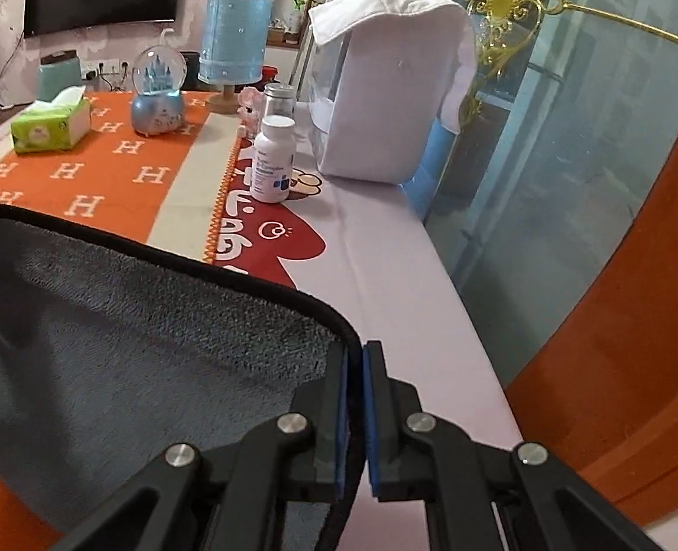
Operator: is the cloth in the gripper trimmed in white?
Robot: No, its trim is black.
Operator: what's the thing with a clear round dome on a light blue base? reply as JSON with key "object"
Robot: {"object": "snow globe"}
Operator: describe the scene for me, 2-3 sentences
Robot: A black two-fingered gripper is holding the edge of a dark cloth over a covered table in what looks like a home. Various household items stand further back on the table. A glass-paneled door with ornate gold trim is on the right.
Operator: Which is closer: the pill bottle at pixel <274, 161>, pixel <106, 119>?
Robot: the pill bottle at pixel <274, 161>
Operator: How far is the table at pixel <401, 276> to the pill bottle at pixel <274, 161> in millimetres?
Robot: 197 mm
